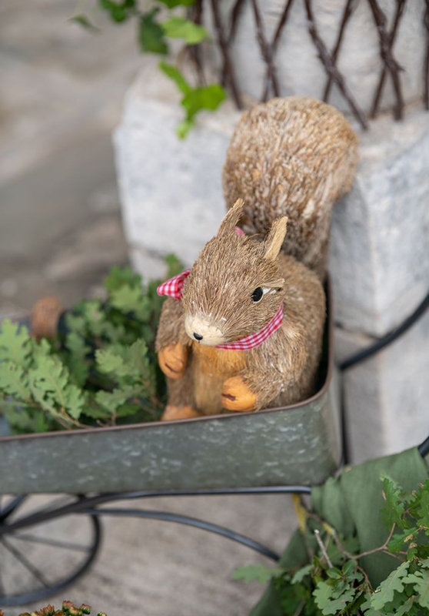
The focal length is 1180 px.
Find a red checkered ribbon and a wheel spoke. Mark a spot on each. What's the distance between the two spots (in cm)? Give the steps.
Red checkered ribbon: pixel (239, 343), depth ≈ 84.4 cm
Wheel spoke: pixel (52, 542), depth ≈ 121.3 cm
Offset in the image plane ≈ 28.4 cm
Depth offset = 121.3 - 84.4 = 36.9 cm
Distance = √(offset in the image plane² + depth offset²) = √(28.4² + 36.9²) = 46.6 cm
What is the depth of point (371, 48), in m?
0.99
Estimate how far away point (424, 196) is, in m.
1.03
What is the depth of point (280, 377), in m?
0.86
